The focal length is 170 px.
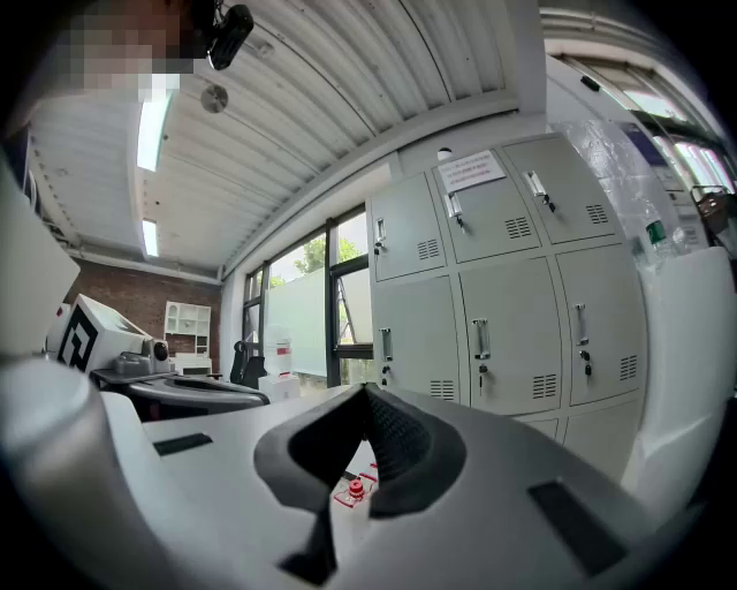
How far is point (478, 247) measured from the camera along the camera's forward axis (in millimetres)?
464

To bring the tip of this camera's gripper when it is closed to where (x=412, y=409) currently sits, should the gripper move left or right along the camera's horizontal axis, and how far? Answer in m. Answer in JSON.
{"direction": "right", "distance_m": 0.027}

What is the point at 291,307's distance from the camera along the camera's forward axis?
2229mm

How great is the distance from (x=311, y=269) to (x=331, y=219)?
659 mm

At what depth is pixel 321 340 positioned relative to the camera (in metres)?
1.843

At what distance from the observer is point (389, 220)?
65.7 cm

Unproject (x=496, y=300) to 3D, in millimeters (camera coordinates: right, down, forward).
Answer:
(356, 7, 417)

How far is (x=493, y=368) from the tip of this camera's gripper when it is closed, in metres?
0.467

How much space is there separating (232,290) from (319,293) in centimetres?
246.5

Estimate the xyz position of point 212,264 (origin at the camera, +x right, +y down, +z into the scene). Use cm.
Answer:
(-361.4, -77.5, 322.4)

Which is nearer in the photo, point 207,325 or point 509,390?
point 509,390

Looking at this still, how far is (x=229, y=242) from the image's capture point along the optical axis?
102.35 inches

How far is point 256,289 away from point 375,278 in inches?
127.56

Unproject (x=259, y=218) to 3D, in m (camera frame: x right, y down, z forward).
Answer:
(-1.588, -1.166, 2.190)

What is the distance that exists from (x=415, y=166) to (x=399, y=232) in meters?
0.955

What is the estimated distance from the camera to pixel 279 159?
1.378 m

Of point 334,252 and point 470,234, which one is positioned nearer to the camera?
point 470,234

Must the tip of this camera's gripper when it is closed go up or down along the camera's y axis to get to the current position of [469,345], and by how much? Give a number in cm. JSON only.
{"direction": "down", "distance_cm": 8.0}

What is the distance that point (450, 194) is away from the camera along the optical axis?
0.528 m

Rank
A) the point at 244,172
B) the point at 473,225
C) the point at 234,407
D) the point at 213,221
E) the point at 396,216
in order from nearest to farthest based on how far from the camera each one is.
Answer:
the point at 234,407 < the point at 473,225 < the point at 396,216 < the point at 244,172 < the point at 213,221

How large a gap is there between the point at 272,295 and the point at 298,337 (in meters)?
0.978

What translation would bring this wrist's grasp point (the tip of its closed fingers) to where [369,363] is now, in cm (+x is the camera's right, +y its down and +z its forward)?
(1.8, 57.4, 149.1)

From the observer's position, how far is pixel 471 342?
0.437 metres

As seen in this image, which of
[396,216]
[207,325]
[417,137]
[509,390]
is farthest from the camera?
[207,325]

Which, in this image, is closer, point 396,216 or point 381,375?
point 381,375

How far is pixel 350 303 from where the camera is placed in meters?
1.741

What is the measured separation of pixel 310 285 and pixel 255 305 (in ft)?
5.490
